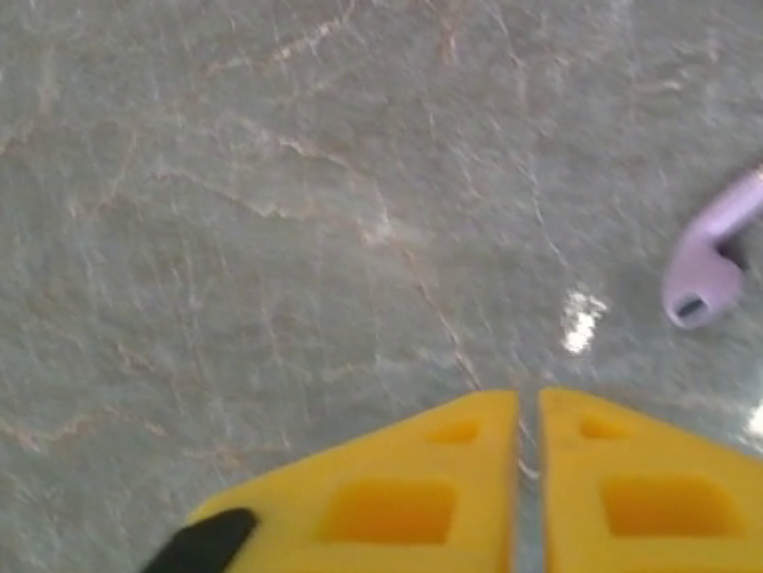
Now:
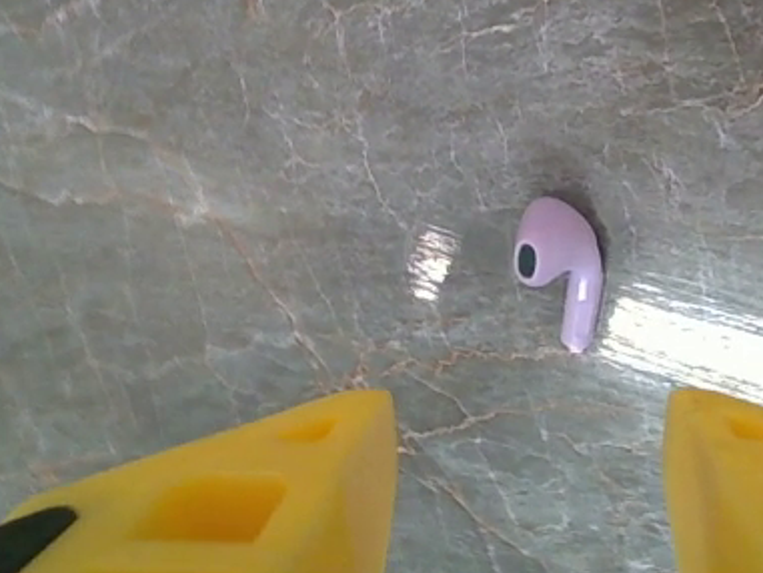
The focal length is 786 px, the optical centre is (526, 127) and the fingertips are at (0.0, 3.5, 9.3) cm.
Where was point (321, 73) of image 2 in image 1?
[501, 115]
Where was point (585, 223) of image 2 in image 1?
[740, 275]
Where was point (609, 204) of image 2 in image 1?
out of view
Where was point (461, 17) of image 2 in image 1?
[633, 71]
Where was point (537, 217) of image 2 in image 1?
[693, 265]
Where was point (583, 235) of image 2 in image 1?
[738, 287]
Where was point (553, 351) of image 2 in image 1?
[700, 399]
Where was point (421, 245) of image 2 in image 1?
[580, 282]
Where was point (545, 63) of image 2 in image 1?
[710, 119]
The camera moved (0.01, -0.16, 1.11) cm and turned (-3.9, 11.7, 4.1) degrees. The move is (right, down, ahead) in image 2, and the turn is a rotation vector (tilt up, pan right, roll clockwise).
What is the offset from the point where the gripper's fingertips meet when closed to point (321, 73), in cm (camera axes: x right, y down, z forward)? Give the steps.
Match in image 1: (501, 115)
Lens distortion: small, but the point shifts too little to triangulate reliably
Depth ≈ 15.7 cm
Right of the camera = (x - centre x) * depth / focal length = (321 - 526) * 15.7 / 786 = -4.1 cm
Down from the camera = (y - centre y) * depth / focal length = (73 - 127) * 15.7 / 786 = -1.1 cm
From the fingertips = (right, down, depth) - fingertips = (-4.1, -1.1, 15.7) - (0.0, 3.5, 9.3) = (-4.1, -4.6, 6.4) cm
Would the fingertips close on that exact spot? no
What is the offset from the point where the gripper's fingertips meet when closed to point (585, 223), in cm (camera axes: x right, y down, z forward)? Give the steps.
Match in image 1: (740, 275)
Lens distortion: small
Corrected for the turn = (740, 275) rotated by (3.9, -11.7, -4.1) degrees = (581, 207)
Disparity in y = 207 - 223 = -16 px
Pixels from centre = 207 - 127 = 80 px
Depth = (focal length * move down - pixels from centre * move ahead) / disparity = (786 * (-0.16) - 80 * 1.11) / (-16) = (-125.76 - 88.8) / (-16) = -214.56 / (-16) = 13.4 cm
Right of the camera = (x - centre x) * depth / focal length = (585 - 526) * 13.4 / 786 = 1.0 cm
Down from the camera = (y - centre y) * depth / focal length = (223 - 127) * 13.4 / 786 = 1.6 cm
From the fingertips = (right, down, depth) - fingertips = (1.0, 1.6, 13.4) - (0.0, 3.5, 9.3) = (1.0, -1.9, 4.1) cm
Would the fingertips close on that exact spot? no
